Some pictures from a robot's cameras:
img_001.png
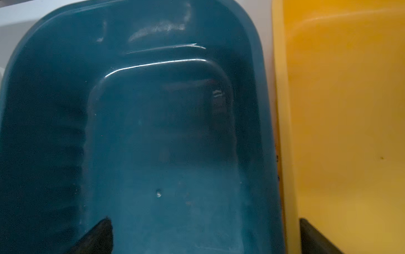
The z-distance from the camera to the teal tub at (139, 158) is 6.4 inches.
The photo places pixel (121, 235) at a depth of 6.2 inches.
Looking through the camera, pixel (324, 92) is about 5.8 inches away.
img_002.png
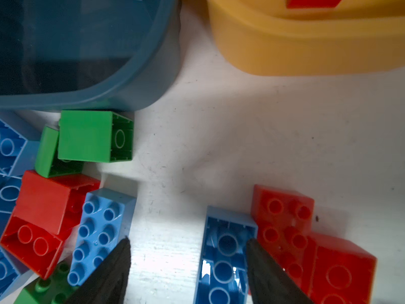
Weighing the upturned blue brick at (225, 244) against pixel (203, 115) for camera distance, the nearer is the upturned blue brick at (225, 244).
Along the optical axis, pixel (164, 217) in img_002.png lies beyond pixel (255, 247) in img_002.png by 1.8 inches.
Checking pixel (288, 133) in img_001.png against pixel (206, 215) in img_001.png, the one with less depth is pixel (288, 133) in img_001.png.
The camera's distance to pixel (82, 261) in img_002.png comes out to 4.6 inches.
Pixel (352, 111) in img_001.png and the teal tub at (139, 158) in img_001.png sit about 6.8 inches from each other.
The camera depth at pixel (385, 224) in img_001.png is 5.1 inches.
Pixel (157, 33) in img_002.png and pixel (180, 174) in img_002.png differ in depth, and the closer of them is pixel (157, 33) in img_002.png.
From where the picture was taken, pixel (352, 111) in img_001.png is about 5.6 inches away.
